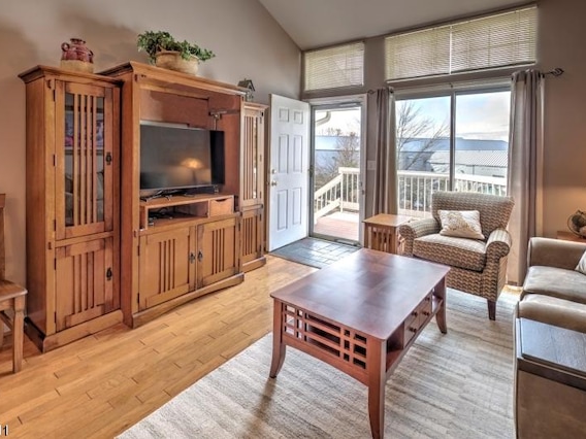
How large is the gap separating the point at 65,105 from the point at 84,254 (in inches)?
39.5

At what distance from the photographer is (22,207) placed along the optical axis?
2603mm

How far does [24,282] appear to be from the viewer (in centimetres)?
266

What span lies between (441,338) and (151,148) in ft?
8.76

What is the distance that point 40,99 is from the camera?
2346mm

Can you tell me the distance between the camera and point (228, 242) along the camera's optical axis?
11.7 ft

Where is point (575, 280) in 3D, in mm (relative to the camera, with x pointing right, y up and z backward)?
(1767, -385, -2369)

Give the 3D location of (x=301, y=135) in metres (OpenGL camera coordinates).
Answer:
(0.12, 1.18, -5.22)

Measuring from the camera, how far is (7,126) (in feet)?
8.19

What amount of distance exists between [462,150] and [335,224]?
222cm

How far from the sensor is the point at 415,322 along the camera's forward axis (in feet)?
7.21

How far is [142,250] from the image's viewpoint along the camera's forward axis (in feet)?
9.11

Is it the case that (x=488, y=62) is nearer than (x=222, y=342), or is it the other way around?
(x=222, y=342)

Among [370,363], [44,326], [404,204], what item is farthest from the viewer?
[404,204]

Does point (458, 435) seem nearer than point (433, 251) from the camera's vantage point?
Yes

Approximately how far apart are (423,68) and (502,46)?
0.80 meters

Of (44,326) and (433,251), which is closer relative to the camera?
(44,326)

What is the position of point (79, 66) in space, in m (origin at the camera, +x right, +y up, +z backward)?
(-1.44, 1.04, -2.48)

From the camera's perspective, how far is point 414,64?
4.40 meters

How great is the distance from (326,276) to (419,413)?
0.92m

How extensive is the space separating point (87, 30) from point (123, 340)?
2379 millimetres

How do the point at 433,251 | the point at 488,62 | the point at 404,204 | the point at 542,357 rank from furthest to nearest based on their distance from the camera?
the point at 404,204 > the point at 488,62 > the point at 433,251 > the point at 542,357

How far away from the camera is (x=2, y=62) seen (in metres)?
2.43
